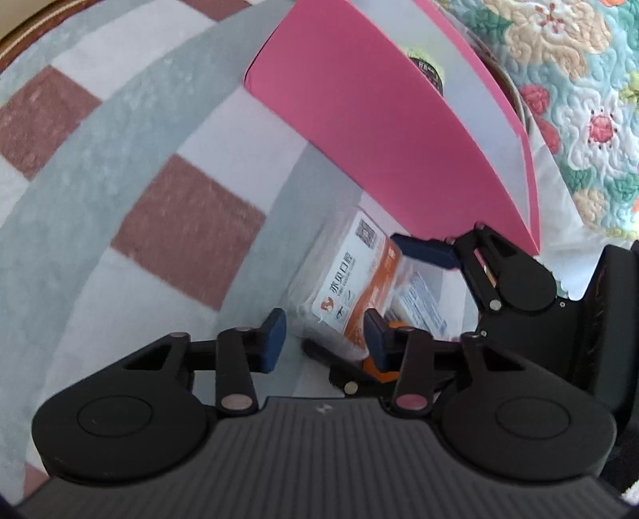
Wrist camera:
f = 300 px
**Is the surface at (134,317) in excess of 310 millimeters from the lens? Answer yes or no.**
No.

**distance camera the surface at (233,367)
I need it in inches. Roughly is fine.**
3 inches.

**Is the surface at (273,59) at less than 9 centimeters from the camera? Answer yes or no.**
No.

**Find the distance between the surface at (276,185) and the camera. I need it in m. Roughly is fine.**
0.20 meters.

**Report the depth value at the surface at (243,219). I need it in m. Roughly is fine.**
0.18 meters.

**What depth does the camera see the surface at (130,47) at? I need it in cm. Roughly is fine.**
15 centimeters.

